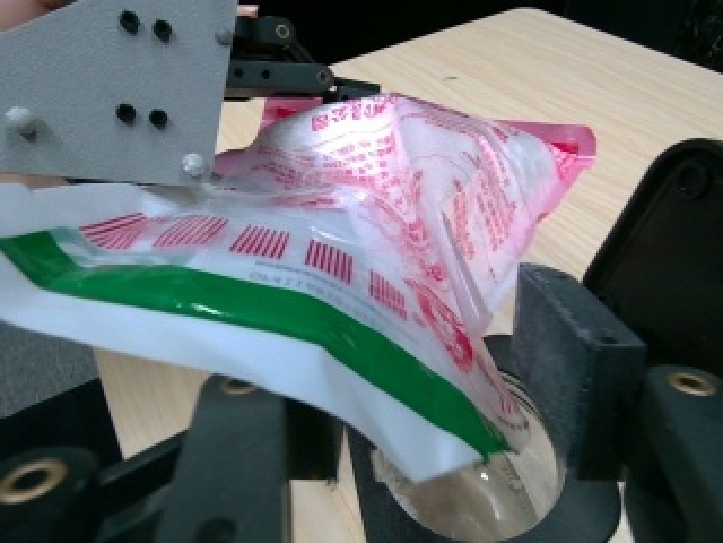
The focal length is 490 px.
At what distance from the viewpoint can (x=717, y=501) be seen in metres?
0.048

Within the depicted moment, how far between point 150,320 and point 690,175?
5.20 inches

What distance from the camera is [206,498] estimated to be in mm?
52

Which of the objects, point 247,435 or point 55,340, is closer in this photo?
point 247,435

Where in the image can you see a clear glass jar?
[468,498]

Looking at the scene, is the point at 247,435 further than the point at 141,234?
No

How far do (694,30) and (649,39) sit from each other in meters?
0.288

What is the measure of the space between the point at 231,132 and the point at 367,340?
16.04 inches

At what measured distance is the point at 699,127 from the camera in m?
0.400

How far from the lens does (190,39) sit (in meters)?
0.121

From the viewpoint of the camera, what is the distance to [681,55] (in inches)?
56.70

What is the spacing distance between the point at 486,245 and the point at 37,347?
4.019 ft

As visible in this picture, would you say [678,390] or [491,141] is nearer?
[678,390]

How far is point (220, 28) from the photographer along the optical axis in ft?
0.405

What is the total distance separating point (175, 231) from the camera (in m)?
0.111

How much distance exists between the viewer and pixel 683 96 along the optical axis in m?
0.439

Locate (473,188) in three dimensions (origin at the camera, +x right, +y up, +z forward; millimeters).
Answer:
(37, 27, 159)

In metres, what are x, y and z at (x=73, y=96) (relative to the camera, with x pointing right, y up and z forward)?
(-0.063, 0.038, 0.111)
